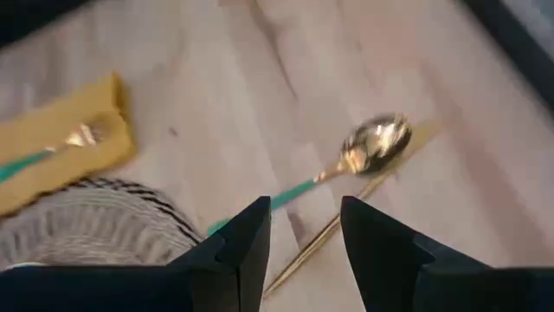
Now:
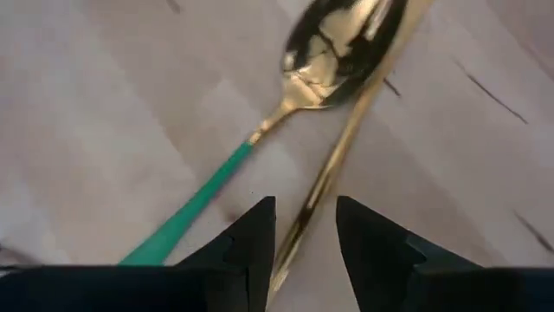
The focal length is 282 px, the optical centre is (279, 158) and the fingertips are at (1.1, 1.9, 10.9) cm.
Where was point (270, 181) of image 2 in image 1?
[318, 205]
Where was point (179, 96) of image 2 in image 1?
[283, 143]
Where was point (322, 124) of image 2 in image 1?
[353, 184]
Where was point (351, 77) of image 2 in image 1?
[375, 162]
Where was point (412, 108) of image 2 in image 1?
[403, 189]
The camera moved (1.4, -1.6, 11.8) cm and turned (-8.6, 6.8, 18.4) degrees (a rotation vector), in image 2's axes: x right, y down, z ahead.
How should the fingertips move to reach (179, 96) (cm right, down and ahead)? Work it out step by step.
In image 1: (283, 143)
Lens distortion: small
Corrected for the turn = (283, 143) rotated by (8.6, -6.8, -18.4) degrees = (238, 105)
Shift in x = 238 - 179 = 59 px
Pixels from centre = 238 - 279 = -41 px
Depth = (focal length * move right - pixels from centre * move ahead) / shift = (282 * 1.4 - (-41) * 11.8) / 59 = (394.8 - (-483.8)) / 59 = 878.6 / 59 = 14.9 cm
Right of the camera = (x - centre x) * depth / focal length = (179 - 279) * 14.9 / 282 = -5.3 cm
Down from the camera = (y - centre y) * depth / focal length = (96 - 158) * 14.9 / 282 = -3.3 cm
Offset = (right, down, depth) - fingertips = (-5.3, -3.3, 14.9) - (1.1, 1.9, 10.9) = (-6.4, -5.2, 4.0) cm
Would closing now pinch that exact spot? no
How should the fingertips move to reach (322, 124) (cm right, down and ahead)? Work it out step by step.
In image 1: (353, 184)
Lens distortion: small
Corrected for the turn = (353, 184) rotated by (8.6, -6.8, -18.4) degrees = (316, 123)
Shift in x = 316 - 322 = -6 px, too small to triangulate
Depth by eye ≈ 13.2 cm
Right of the camera = (x - centre x) * depth / focal length = (322 - 279) * 13.2 / 282 = 2.0 cm
Down from the camera = (y - centre y) * depth / focal length = (124 - 158) * 13.2 / 282 = -1.6 cm
Offset = (right, down, depth) - fingertips = (2.0, -1.6, 13.2) - (1.1, 1.9, 10.9) = (0.9, -3.5, 2.3) cm
Would closing now pinch that exact spot? no
